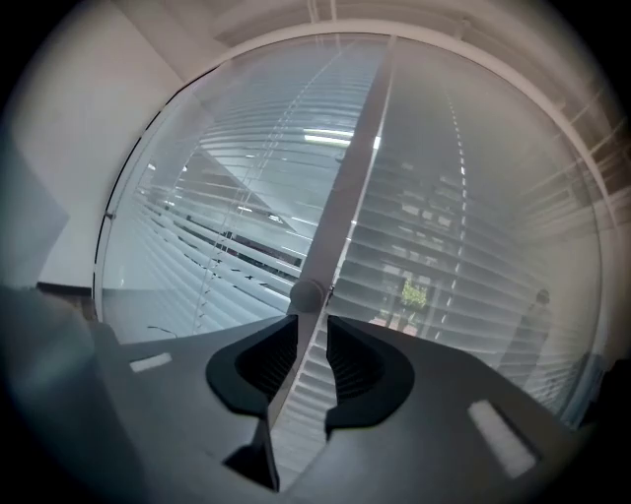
* **point 245,118 depth (from camera):** 9.3 inches
